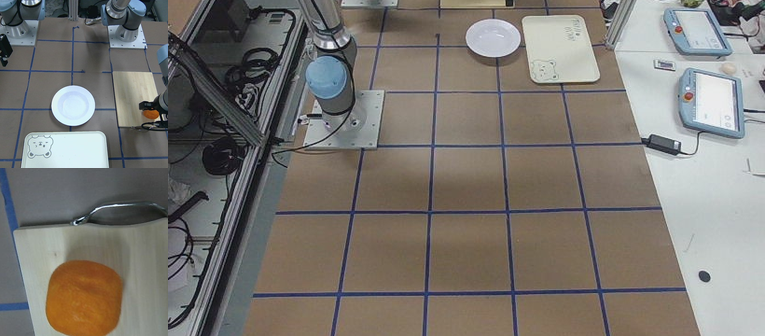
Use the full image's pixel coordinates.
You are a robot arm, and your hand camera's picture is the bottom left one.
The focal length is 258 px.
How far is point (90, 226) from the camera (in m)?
0.259
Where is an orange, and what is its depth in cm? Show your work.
Position in the image: (84, 298)
Endpoints: (46, 294), (121, 304)
Span in the image = sqrt((121 - 46)^2 + (304 - 294)^2) = 76 px
Real span: about 6.6 cm
Distance from the camera = focal length * real span / span in the image = 258 * 6.6 / 76 = 22.4 cm
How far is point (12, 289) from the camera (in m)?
0.302
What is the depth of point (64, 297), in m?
0.217
